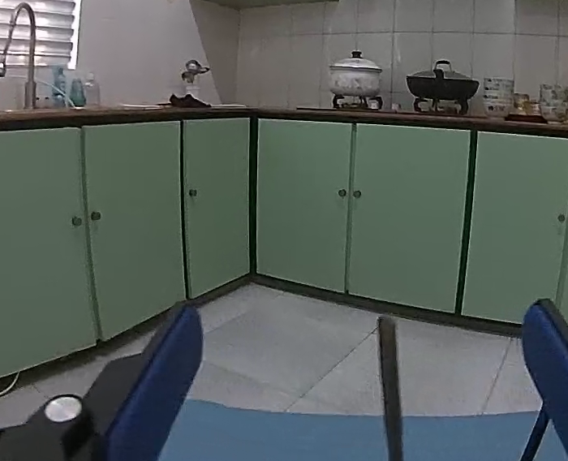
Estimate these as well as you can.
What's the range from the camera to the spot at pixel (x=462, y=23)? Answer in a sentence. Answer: Along the camera's viewing axis, the spot at pixel (x=462, y=23) is 2.00 m out.
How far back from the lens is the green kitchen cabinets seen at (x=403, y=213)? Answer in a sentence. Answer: The distance from the camera to the green kitchen cabinets seen at (x=403, y=213) is 1.81 m.
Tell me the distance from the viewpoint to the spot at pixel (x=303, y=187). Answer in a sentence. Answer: The camera sees the spot at pixel (x=303, y=187) at a depth of 2.03 m.
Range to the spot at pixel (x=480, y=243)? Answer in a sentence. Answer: Seen from the camera, the spot at pixel (x=480, y=243) lies at a depth of 1.66 m.
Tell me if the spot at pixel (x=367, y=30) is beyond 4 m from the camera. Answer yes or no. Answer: no
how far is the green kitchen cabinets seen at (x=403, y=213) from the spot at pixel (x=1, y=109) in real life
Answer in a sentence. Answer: Between the spot at pixel (x=1, y=109) and the green kitchen cabinets seen at (x=403, y=213), the distance is 1.56 m.
